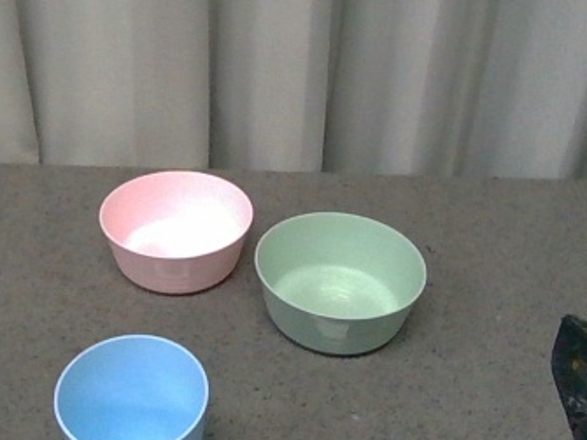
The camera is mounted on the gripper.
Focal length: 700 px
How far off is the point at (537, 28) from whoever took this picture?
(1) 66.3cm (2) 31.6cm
1
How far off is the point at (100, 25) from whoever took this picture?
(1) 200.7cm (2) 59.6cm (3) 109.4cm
2
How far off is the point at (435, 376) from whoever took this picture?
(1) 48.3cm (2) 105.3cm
1
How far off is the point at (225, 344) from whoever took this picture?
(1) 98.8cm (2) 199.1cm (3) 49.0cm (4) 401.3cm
3
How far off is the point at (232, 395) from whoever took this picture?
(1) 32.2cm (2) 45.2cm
2
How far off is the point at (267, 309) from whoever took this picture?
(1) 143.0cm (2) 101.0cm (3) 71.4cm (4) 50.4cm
4
